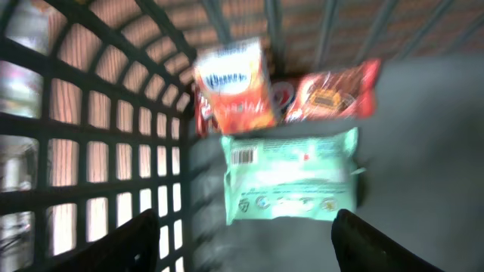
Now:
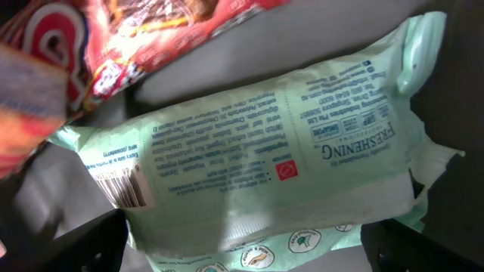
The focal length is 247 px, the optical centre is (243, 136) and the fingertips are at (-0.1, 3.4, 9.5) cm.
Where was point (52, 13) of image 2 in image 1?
[281, 86]
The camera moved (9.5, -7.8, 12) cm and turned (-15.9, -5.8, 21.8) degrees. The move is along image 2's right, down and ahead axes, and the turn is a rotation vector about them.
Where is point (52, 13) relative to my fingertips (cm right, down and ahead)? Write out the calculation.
Same point in image 1: (281, 86)
Lens distortion: small
Corrected for the turn = (281, 86) rotated by (15.9, 5.8, -21.8) degrees = (274, -9)
Disparity in x = 274 - 52 = 222 px
Pixels from centre = 274 - 243 = 31 px
Depth = (focal length * move right - pixels from centre * move ahead) / disparity = (247 * 9.5 - 31 * 12) / 222 = (2346.5 - 372) / 222 = 1974.5 / 222 = 8.9 cm
Right of the camera = (x - centre x) * depth / focal length = (52 - 243) * 8.9 / 247 = -6.9 cm
Down from the camera = (y - centre y) * depth / focal length = (13 - 136) * 8.9 / 247 = -4.4 cm
From the fingertips = (right, down, depth) - fingertips = (-6.9, -4.4, 8.9) - (-0.1, 3.4, 9.5) = (-6.8, -7.8, -0.6) cm
Between the fingers? no
